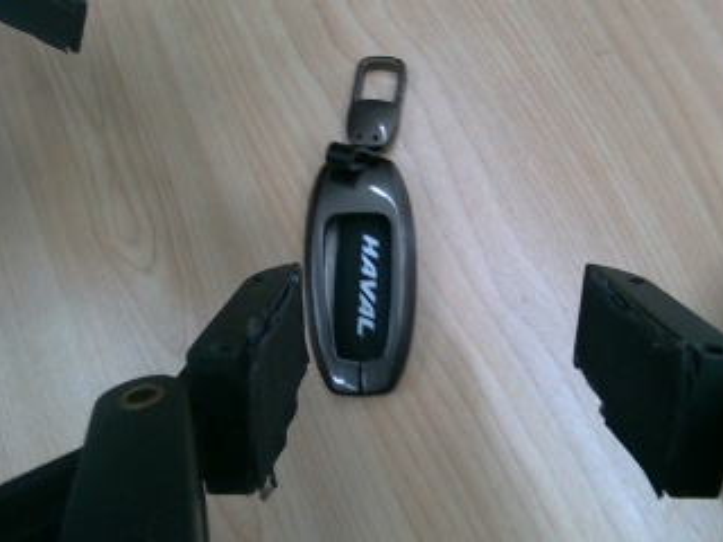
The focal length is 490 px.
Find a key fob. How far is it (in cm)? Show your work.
Location: (362, 240)
Edge pixels: (360, 147), (360, 394)
Size in pixels = 394 - 147 = 247 px
True size ≈ 8.9 cm
Depth = focal length · true size / size in pixels = 490 · 8.9 / 247 = 17.7 cm
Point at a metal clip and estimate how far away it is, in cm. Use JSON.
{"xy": [373, 114], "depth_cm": 19.6}
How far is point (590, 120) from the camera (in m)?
0.201
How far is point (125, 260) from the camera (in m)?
0.200
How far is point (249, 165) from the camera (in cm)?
20.4
